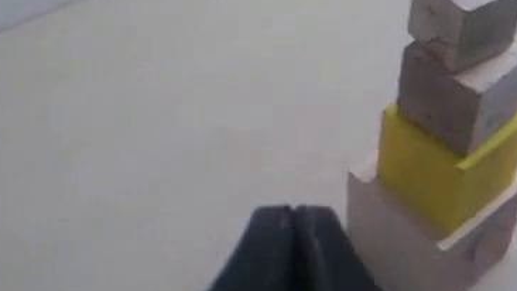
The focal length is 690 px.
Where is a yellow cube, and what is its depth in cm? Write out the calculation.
Position in the image: (447, 185)
Opposite edges: (377, 169), (514, 175)
Apparent span = sqrt((514 - 377)^2 + (175 - 169)^2) = 137 px
Actual span: about 8.0 cm
Distance = focal length * actual span / apparent span = 690 * 8.0 / 137 = 40.3 cm
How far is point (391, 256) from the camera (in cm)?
45.1
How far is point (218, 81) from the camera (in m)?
0.627
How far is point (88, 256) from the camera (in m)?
0.497
